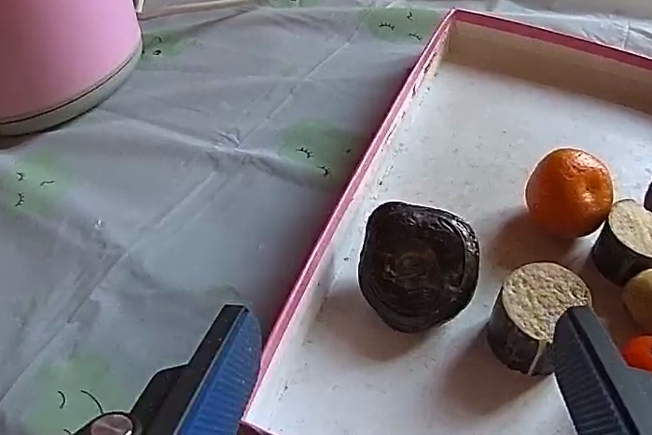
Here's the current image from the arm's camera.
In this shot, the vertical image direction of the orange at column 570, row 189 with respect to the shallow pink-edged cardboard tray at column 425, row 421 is up.
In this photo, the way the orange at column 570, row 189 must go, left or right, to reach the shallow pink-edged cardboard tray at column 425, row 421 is left.
